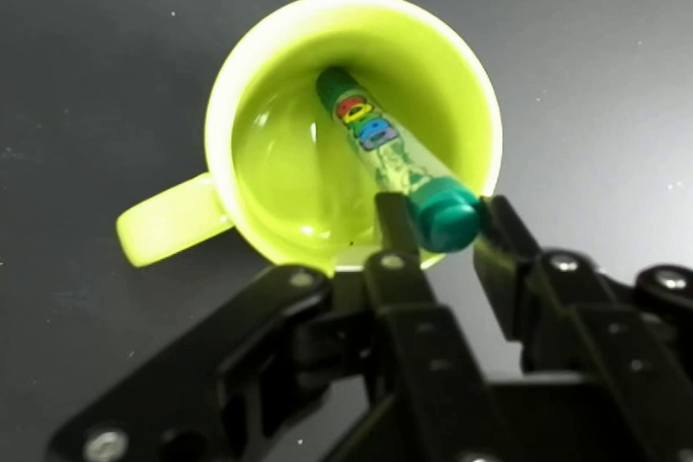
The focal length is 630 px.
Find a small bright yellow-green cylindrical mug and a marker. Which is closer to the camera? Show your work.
Small bright yellow-green cylindrical mug: pixel (287, 186), depth ≈ 26.8 cm
Marker: pixel (406, 167), depth ≈ 18.1 cm
Comparison: 18.1 < 26.8
Closer to the camera: marker
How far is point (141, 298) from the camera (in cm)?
26.1
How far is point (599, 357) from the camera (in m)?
0.092
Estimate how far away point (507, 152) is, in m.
0.288
